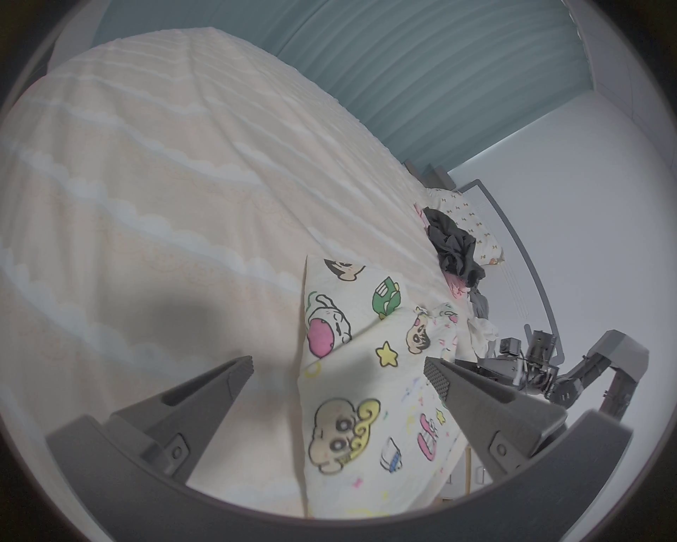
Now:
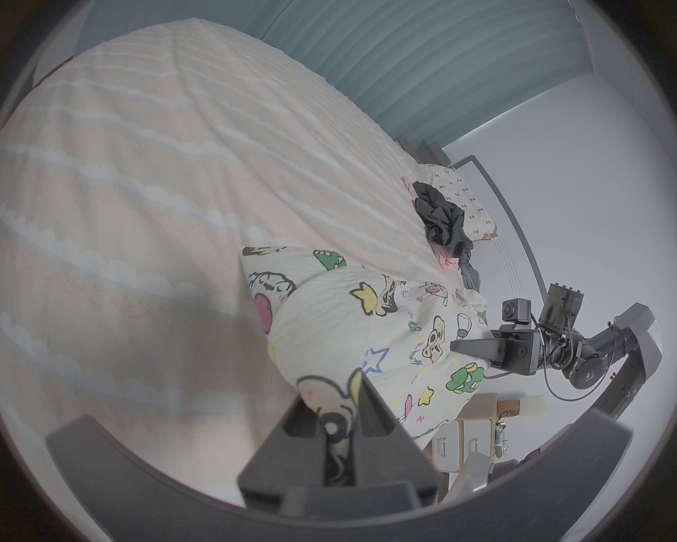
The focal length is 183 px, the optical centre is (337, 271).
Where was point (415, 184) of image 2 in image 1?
[425, 210]
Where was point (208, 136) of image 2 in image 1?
[225, 154]
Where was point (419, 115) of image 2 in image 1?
[426, 139]
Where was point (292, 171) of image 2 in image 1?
[317, 201]
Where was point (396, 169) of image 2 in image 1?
[408, 195]
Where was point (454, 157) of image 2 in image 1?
[460, 181]
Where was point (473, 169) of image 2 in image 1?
[479, 194]
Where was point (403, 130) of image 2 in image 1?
[410, 154]
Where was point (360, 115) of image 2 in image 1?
[372, 139]
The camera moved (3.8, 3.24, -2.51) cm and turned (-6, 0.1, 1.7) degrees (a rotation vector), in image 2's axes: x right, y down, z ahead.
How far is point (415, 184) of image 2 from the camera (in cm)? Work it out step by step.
Match in image 1: (425, 210)
Lens distortion: too large to triangulate
Depth by eye ≈ 78.0 cm
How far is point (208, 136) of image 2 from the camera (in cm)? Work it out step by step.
Match in image 1: (225, 154)
Lens distortion: too large to triangulate
Depth by eye ≈ 15.6 cm
